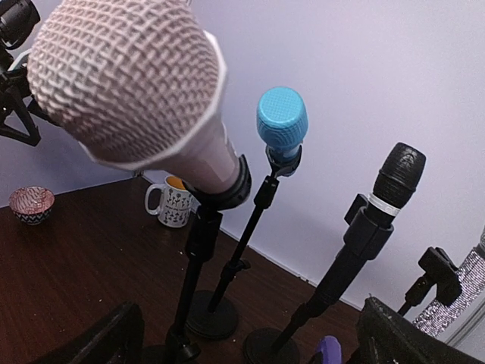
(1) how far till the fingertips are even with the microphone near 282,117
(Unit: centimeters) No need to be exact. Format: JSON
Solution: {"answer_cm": 13}
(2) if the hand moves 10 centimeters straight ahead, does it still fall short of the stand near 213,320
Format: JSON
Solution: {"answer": true}
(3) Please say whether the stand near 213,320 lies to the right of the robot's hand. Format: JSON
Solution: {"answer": false}
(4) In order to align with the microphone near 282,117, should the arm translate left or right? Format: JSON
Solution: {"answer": "right"}
